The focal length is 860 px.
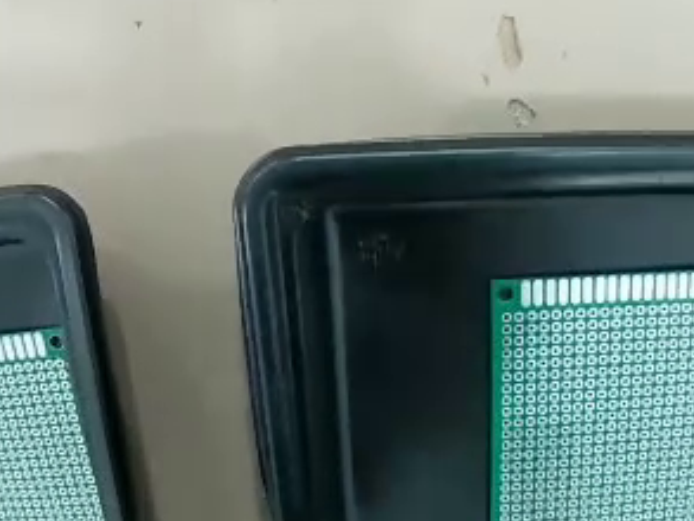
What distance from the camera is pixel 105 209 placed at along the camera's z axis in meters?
0.17

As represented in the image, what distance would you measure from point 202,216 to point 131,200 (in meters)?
0.01

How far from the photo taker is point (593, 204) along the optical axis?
0.16 m

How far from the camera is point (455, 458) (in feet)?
0.58

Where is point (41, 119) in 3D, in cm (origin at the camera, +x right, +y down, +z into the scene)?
(-6.1, -2.9, 16.3)

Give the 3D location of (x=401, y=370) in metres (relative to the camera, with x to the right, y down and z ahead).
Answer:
(0.011, 0.022, 0.172)

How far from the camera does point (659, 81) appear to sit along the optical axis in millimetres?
158

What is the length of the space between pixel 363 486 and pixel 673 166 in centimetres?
9.2

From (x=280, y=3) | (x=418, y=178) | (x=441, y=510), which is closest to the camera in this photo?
(x=418, y=178)

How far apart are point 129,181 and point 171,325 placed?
0.03m

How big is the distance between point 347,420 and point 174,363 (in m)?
0.04

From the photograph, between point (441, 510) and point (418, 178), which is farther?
point (441, 510)

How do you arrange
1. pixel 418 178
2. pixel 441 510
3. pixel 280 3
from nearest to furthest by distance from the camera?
pixel 418 178 < pixel 280 3 < pixel 441 510

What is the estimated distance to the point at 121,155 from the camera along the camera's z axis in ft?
0.54

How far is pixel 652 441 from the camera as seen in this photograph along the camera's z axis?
0.17 metres

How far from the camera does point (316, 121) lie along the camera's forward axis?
0.532ft

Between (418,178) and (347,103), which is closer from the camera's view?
(418,178)

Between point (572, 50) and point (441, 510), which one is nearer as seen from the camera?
point (572, 50)

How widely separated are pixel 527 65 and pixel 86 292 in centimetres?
9.0

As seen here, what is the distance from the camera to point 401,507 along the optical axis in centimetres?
17.9

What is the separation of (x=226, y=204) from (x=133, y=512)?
0.06 meters

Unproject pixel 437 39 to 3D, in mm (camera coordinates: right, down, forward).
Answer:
(17, -42, 158)

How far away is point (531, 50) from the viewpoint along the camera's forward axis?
0.16 meters
